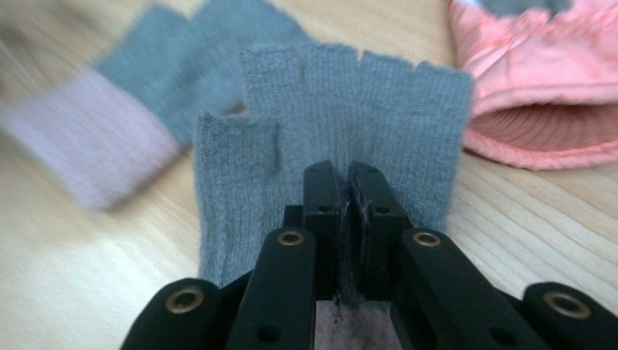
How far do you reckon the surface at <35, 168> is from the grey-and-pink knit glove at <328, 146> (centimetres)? 17.0 centimetres
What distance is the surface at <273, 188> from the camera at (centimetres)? 10.1 centimetres
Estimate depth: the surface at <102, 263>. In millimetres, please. 149 millimetres
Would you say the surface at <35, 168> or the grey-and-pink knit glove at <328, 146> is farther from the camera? The surface at <35, 168>
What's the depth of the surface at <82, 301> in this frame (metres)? 0.142 metres
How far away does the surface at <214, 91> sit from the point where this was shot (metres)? 0.173 metres
